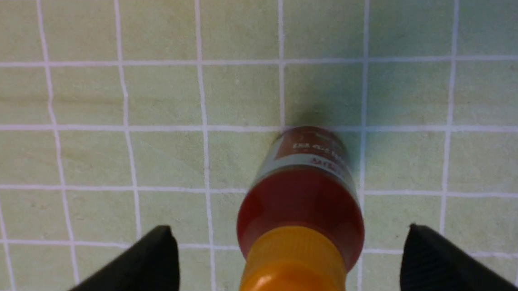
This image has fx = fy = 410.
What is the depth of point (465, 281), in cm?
8.4
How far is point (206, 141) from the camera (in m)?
0.255
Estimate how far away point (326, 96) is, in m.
0.242
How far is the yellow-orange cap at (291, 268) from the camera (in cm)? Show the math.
True size: about 3.0 cm
Edge pixels: (244, 268), (345, 268)
Size in pixels = 345 - 244 = 101 px
Distance = focal length * true size / size in pixels = 410 * 3.0 / 101 = 12.2 cm
